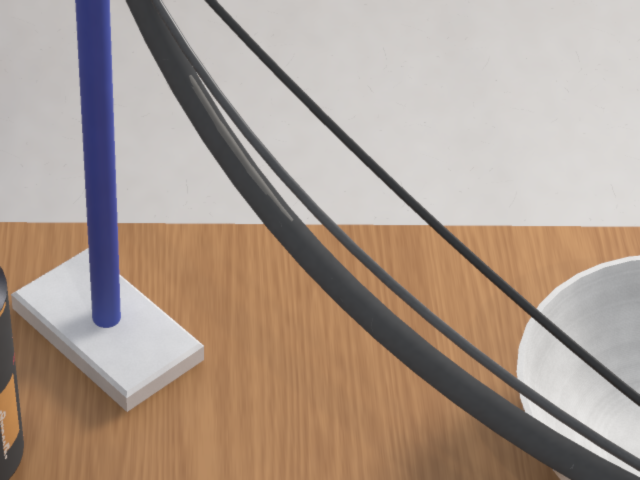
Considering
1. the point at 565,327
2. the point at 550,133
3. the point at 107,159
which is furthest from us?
the point at 550,133

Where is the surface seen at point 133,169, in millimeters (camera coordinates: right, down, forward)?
(-266, -101, 2309)

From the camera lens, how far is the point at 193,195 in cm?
228.0

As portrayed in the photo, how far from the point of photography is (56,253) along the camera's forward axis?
35.40 inches

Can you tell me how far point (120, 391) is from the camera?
2.677 ft

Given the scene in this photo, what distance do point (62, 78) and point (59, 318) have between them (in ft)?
5.38

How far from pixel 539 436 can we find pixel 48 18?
2.04 m

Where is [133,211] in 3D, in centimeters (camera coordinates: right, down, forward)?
(-25.9, -4.0, 224.9)

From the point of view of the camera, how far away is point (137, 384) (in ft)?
2.68

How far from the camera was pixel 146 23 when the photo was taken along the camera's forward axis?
2.197 feet

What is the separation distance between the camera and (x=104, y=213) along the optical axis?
0.78m

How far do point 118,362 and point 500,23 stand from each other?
1869 mm

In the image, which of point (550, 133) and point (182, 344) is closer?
point (182, 344)

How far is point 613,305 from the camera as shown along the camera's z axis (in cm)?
84.8

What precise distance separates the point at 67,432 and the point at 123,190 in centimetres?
148.2

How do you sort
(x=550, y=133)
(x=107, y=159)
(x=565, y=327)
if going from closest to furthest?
(x=107, y=159) → (x=565, y=327) → (x=550, y=133)

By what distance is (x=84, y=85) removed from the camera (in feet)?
2.39

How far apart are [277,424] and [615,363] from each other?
0.595 ft

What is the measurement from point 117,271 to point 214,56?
1.71 metres

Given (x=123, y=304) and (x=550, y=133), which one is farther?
(x=550, y=133)

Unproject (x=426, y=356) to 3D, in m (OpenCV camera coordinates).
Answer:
(0.042, 0.046, 0.642)

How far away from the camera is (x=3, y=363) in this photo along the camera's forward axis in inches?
28.79
